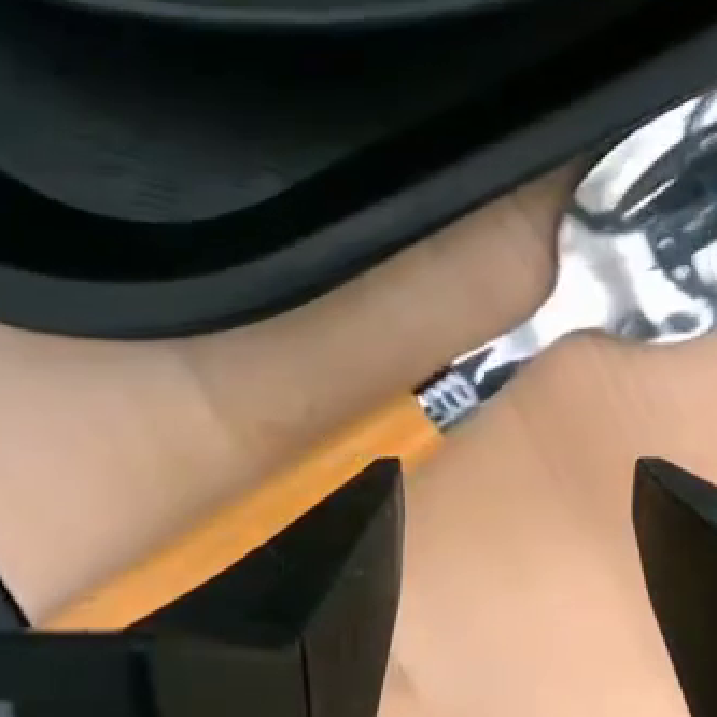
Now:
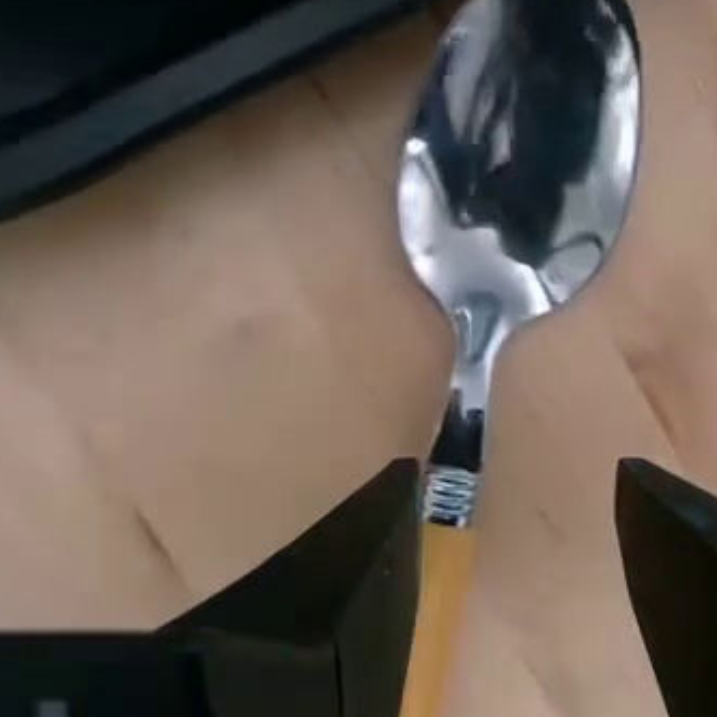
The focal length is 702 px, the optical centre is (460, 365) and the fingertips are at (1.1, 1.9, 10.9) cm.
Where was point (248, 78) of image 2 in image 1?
[470, 203]
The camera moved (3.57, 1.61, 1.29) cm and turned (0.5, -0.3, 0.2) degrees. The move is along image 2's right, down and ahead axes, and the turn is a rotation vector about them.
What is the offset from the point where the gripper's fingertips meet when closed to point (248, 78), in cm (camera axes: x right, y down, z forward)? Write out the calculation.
Match in image 1: (470, 203)
Lens distortion: small
Corrected for the turn = (470, 203) rotated by (-0.5, 0.3, -0.2) degrees = (473, 209)
Shift in x = 473 - 248 = 225 px
Pixels from centre = 473 - 460 = 13 px
Depth = (focal length × move right - pixels from centre × move ahead) / shift = (702 × 3.57 - 13 × 1.29) / 225 = (2506.14 - 16.77) / 225 = 2489.37 / 225 = 11.1 cm
Right of the camera = (x - centre x) × depth / focal length = (248 - 460) × 11.1 / 702 = -3.4 cm
Down from the camera = (y - centre y) × depth / focal length = (78 - 365) × 11.1 / 702 = -4.5 cm
From the fingertips = (right, down, depth) - fingertips = (-3.4, -4.5, 11.1) - (1.1, 1.9, 10.9) = (-4.5, -6.4, 0.2) cm
Between the fingers? no
